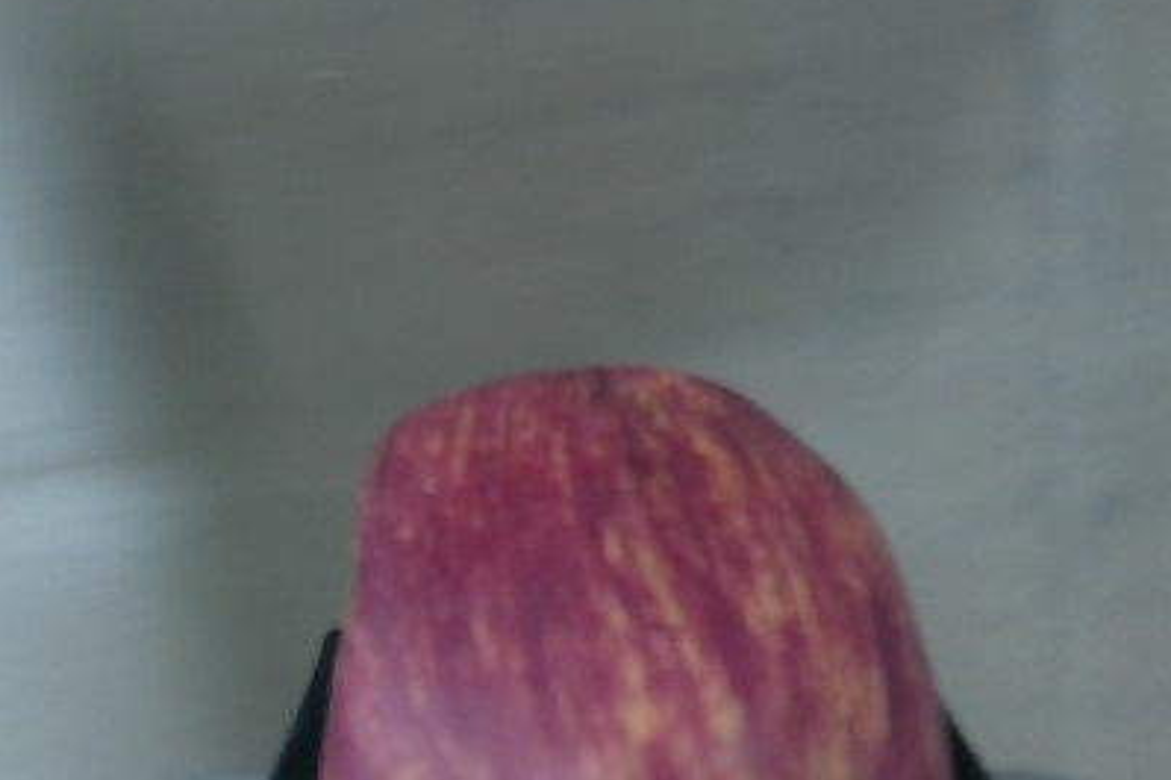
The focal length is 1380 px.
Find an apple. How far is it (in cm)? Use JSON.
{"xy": [634, 725], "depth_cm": 10.7}
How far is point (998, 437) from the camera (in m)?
0.260
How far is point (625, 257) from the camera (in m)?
0.250
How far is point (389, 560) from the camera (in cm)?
12.7
